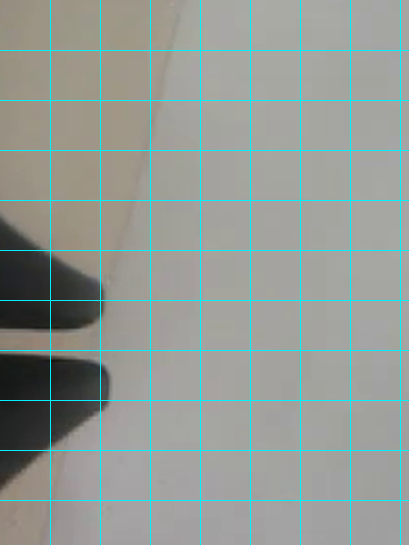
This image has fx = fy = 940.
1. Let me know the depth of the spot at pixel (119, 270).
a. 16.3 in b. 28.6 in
b
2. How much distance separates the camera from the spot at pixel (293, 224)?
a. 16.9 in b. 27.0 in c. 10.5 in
b
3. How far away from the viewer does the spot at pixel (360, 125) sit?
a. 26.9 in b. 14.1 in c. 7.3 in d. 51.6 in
a
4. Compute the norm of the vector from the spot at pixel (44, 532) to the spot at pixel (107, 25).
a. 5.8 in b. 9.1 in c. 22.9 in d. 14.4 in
d
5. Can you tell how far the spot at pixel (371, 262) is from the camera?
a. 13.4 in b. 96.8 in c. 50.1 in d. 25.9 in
d
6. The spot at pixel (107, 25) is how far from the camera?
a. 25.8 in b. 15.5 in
a
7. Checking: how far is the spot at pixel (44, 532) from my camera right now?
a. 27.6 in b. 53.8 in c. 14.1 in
a
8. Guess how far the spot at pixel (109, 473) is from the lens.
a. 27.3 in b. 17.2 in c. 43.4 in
a
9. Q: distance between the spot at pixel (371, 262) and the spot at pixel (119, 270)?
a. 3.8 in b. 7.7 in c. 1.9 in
b
